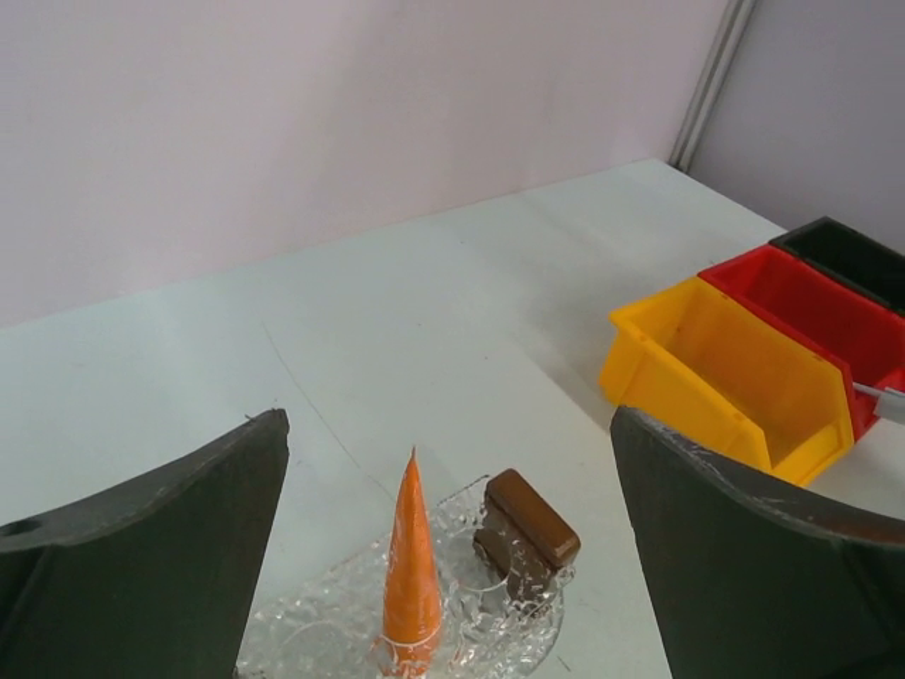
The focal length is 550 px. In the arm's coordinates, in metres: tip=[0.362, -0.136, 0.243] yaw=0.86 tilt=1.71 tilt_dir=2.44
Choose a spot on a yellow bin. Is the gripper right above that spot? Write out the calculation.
Yellow bin: at (727, 364)
Spot straight below the gripper: (428, 616)
Gap right in the picture: about 0.261 m
Gap up in the picture: about 0.250 m
Picture right, in the arm's axes = (cos(yaw), sin(yaw)) = (cos(0.86), sin(0.86)) = (0.652, 0.758)
Picture up, in the arm's axes = (-sin(yaw), cos(yaw)) = (-0.758, 0.652)
Move = gap right * picture right + gap up * picture up = 0.261 * (0.652, 0.758) + 0.250 * (-0.758, 0.652) = (-0.019, 0.361) m
New position = tip + move = (0.362, -0.136) + (-0.019, 0.361) = (0.343, 0.225) m
Distance to move = sqrt((-0.019)^2 + 0.361^2) = 0.361 m
Lined up (within 0.02 m)? 0.361 >= 0.02, so no
